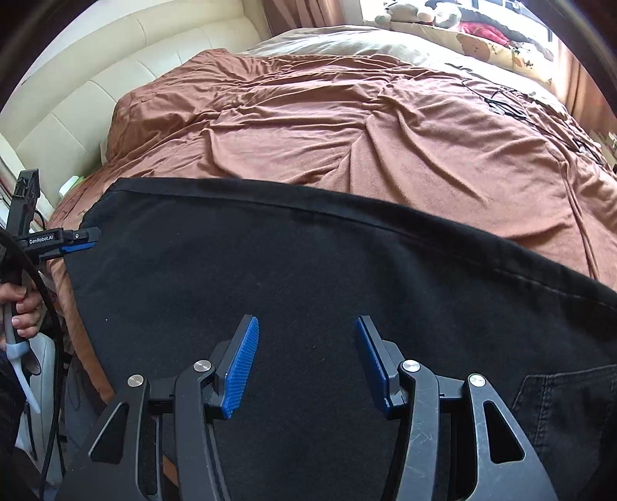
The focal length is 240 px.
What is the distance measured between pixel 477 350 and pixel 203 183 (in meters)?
0.331

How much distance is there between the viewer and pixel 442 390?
0.064 m

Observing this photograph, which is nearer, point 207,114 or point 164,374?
point 164,374

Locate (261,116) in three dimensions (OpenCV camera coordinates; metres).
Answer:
(-0.092, -0.292, 0.419)

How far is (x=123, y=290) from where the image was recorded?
21.8 centimetres

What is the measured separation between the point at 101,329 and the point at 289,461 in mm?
228

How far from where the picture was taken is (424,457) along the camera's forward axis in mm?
38

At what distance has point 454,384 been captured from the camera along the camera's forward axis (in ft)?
0.216

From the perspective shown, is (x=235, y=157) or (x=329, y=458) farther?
(x=235, y=157)

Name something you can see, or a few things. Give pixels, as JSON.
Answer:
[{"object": "pants", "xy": [309, 270]}, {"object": "back pocket", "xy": [559, 405]}, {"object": "black cable", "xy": [501, 104]}, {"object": "cream padded headboard", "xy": [116, 89]}]

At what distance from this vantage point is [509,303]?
5.25 inches

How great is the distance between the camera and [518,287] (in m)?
0.134

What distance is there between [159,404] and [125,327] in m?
0.182

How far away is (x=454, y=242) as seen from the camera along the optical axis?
0.538 ft

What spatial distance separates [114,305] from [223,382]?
230 millimetres

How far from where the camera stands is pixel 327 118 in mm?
350

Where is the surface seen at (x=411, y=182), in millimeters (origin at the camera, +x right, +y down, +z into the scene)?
(109, -86, 235)

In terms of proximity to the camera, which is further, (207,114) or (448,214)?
(207,114)
